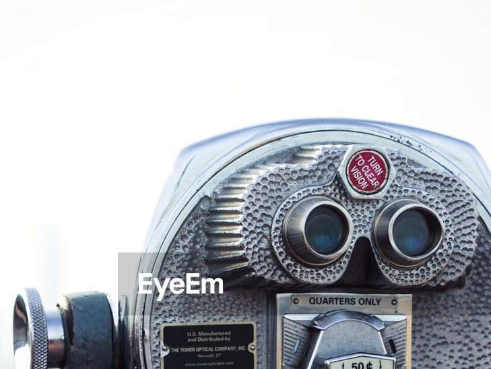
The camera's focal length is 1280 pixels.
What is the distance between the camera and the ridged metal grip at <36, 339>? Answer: Roughly 92.1 centimeters.
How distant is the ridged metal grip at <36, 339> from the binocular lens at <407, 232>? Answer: Roughly 27.9 centimeters.
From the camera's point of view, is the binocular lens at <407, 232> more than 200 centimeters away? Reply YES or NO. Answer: NO.
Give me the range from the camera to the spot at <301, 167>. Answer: Roughly 92.6 centimeters.
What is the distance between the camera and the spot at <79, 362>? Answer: Roughly 93.4 centimeters.
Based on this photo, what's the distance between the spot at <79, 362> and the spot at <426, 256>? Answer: Roughly 26.4 centimeters.
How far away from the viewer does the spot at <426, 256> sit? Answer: Roughly 92.7 centimeters.
